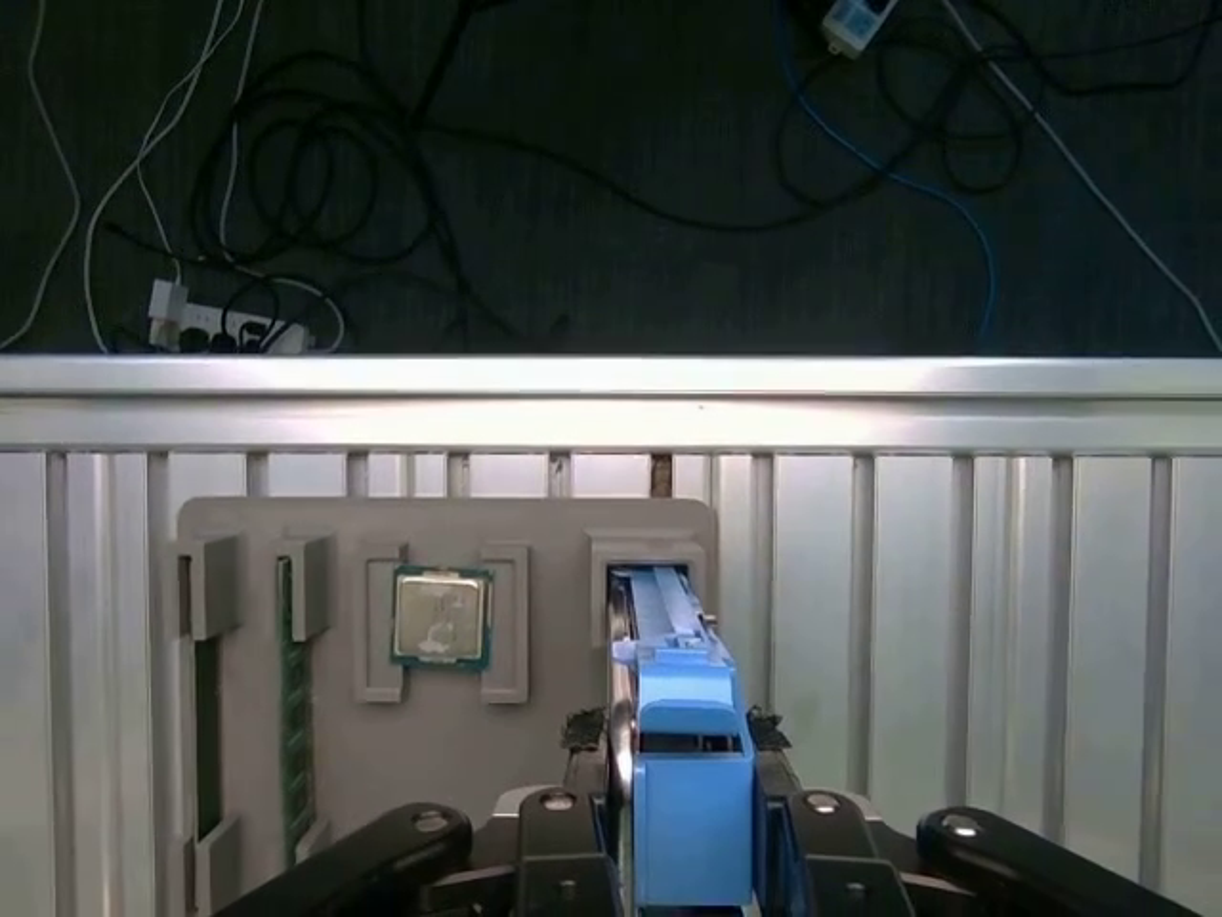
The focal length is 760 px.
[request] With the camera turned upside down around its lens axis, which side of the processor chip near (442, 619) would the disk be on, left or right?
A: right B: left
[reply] B
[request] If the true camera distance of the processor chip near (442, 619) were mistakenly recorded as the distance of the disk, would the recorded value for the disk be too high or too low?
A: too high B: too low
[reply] A
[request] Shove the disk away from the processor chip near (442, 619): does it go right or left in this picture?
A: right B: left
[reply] A
